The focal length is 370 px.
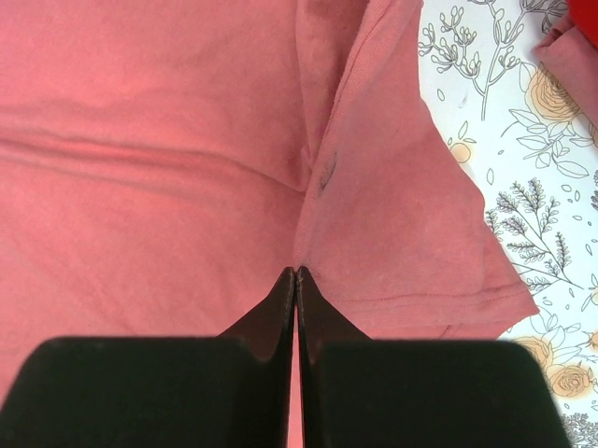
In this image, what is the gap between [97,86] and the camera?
0.207m

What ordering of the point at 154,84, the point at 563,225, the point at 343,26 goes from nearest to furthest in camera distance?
1. the point at 343,26
2. the point at 154,84
3. the point at 563,225

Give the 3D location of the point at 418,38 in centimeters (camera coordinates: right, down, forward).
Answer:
(6.4, -10.2, 19.5)

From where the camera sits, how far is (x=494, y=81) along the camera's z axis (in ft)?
0.663

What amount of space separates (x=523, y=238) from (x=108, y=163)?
260 millimetres

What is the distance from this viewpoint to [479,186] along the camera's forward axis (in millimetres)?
220

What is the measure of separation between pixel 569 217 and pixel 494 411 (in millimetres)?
247

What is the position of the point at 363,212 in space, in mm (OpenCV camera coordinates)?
(38, -9, 219)

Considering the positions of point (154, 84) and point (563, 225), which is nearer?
point (154, 84)

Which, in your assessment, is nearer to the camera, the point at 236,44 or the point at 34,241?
the point at 236,44

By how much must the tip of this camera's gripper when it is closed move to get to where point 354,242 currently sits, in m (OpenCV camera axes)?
(0.035, -0.011, 0.074)

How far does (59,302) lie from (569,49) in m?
0.337

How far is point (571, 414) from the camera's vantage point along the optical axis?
27.0 cm

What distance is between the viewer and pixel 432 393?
31 millimetres

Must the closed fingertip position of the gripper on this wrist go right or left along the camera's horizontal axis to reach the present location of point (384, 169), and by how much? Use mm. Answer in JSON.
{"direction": "right", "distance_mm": 51}

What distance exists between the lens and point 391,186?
8.54 inches

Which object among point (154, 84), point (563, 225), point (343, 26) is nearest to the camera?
point (343, 26)

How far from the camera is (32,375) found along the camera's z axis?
32 mm

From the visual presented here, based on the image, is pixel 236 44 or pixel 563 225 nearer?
pixel 236 44

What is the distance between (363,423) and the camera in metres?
0.029

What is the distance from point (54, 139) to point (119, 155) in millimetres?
37

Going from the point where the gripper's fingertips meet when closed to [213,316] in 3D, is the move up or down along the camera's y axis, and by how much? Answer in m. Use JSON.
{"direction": "down", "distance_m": 0.042}

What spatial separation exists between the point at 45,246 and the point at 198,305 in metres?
0.107

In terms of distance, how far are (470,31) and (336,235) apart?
5.25 inches

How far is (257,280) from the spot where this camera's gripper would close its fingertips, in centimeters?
9.7

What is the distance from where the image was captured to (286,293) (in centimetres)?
11.2

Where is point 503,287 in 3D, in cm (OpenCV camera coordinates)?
(13.2, 3.9, 23.6)
